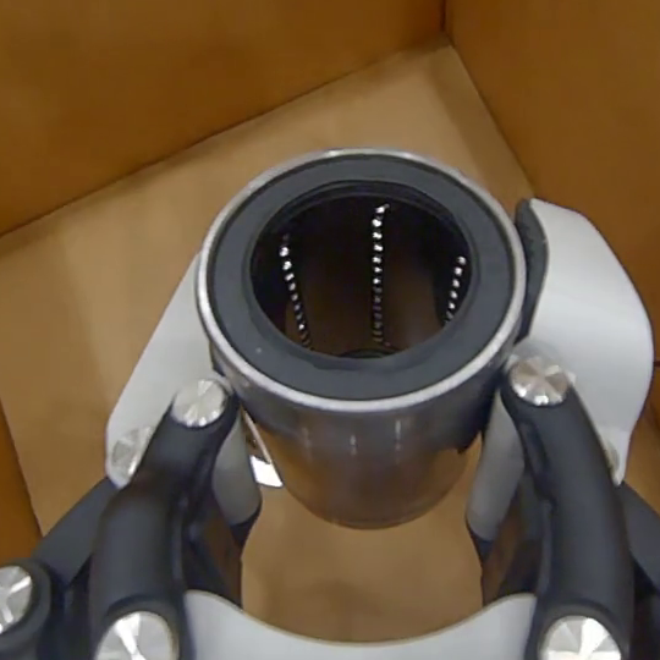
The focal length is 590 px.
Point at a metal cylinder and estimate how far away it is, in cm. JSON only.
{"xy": [361, 285], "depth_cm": 12.2}
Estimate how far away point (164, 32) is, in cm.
16.3
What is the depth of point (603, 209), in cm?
16.5
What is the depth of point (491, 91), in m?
0.206
